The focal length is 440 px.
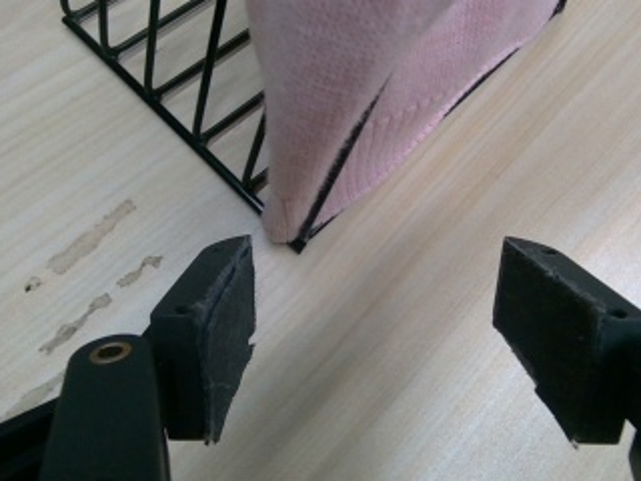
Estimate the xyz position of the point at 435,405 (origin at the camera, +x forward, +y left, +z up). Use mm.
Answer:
(158, -42, -61)

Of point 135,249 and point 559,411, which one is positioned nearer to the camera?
point 559,411

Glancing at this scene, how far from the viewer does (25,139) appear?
191mm

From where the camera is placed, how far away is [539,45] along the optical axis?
215 millimetres

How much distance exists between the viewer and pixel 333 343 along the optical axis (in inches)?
6.48

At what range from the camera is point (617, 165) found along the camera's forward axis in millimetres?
193

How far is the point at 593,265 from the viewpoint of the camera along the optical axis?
0.578ft

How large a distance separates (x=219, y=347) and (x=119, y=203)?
0.416 feet

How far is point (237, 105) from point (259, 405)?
0.129m

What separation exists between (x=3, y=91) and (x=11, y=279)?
0.090 m

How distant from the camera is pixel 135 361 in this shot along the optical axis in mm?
66

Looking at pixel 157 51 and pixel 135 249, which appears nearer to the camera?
pixel 135 249

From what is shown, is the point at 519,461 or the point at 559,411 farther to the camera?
the point at 519,461

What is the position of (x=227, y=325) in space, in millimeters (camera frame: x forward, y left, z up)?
(82, 17, -16)

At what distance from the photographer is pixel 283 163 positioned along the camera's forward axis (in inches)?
4.78

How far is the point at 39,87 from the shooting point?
0.658 feet

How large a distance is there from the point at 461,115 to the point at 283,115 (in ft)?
0.408
